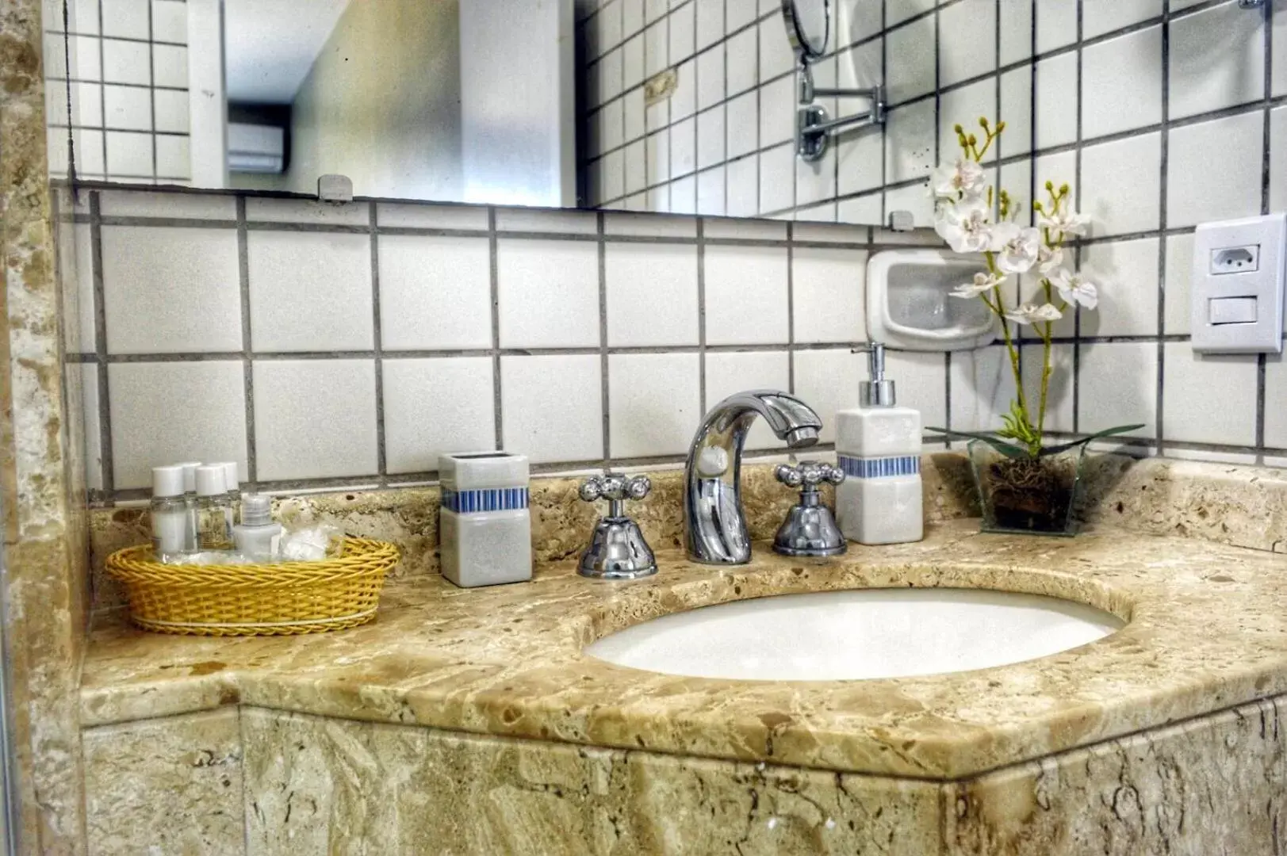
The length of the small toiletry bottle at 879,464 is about 0.19 m.
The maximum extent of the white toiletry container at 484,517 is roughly 0.11 m.
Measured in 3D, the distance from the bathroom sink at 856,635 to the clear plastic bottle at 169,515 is 0.60 m.
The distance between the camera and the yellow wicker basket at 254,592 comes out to 1.19 m.
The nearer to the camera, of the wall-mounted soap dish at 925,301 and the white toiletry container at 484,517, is the white toiletry container.
